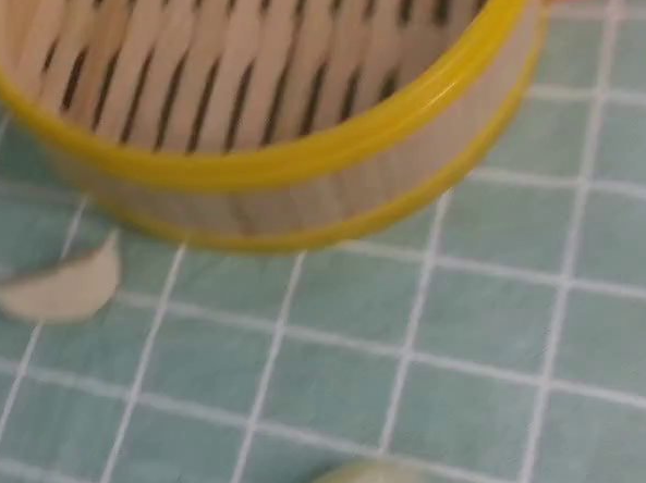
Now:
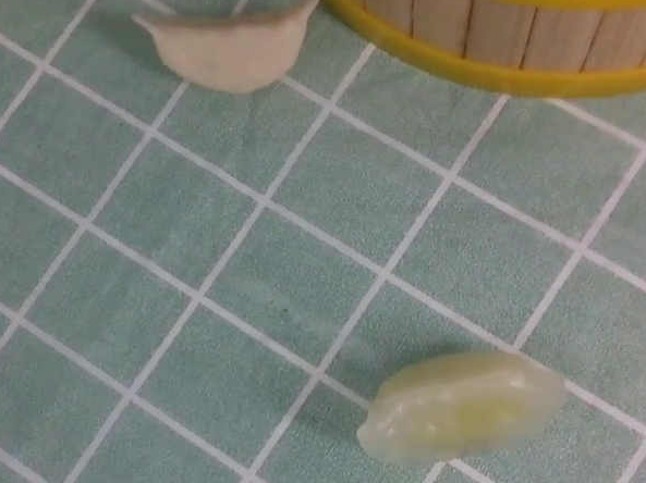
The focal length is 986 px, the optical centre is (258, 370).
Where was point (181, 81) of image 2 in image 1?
[36, 321]
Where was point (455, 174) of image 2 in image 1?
[283, 325]
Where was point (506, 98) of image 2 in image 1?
[303, 253]
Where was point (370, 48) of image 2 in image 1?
[183, 248]
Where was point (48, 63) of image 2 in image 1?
out of view
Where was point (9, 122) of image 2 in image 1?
out of view
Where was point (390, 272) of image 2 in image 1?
[257, 420]
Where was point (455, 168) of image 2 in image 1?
[281, 320]
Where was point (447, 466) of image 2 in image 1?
out of view
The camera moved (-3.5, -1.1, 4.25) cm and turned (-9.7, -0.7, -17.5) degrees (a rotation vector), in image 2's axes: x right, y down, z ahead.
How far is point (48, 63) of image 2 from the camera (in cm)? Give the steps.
In image 1: out of view, so can't triangulate
Depth ≈ 35.4 cm
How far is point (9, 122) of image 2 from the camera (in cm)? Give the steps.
In image 1: out of view, so can't triangulate
Depth ≈ 35.2 cm
